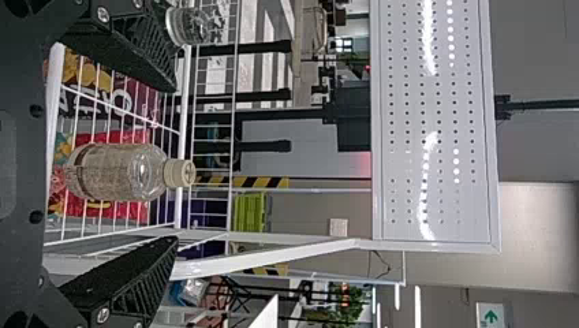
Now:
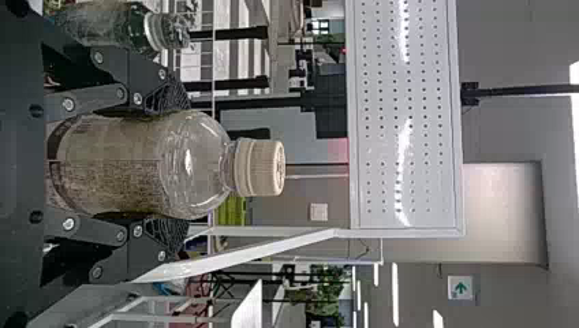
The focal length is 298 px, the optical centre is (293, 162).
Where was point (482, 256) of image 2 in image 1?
[515, 282]
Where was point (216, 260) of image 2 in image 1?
[227, 261]
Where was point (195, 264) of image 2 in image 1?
[206, 264]
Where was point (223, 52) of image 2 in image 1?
[247, 67]
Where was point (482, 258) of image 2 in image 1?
[515, 285]
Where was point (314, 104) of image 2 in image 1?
[336, 116]
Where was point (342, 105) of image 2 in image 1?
[365, 118]
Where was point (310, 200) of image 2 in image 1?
[330, 215]
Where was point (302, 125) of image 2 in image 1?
[324, 137]
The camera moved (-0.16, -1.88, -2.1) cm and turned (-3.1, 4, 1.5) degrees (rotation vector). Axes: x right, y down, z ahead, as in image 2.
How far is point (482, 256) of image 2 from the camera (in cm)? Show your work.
In image 1: (515, 282)
Lens distortion: small
Corrected for the turn = (515, 282) rotated by (3.1, -4, -1.5) degrees = (483, 253)
Parallax in y = 253 − 256 = -3 px, too small to triangulate
Depth by eye ≈ 203.9 cm
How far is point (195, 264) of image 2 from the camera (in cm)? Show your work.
In image 1: (206, 264)
Lens distortion: small
Corrected for the turn = (206, 264) rotated by (3.1, -4, -1.5) degrees = (187, 251)
Parallax in y = 251 − 264 = -13 px
Pixels from centre = 251 − 162 = 89 px
Depth = (focal length × move down − pixels from centre × move ahead) ÷ parallax = (298 × (-1.88) − 89 × (-2.1)) ÷ (-13) = (-560.24 − (-186.9)) ÷ (-13) = -373.34 ÷ (-13) = 28.7 cm
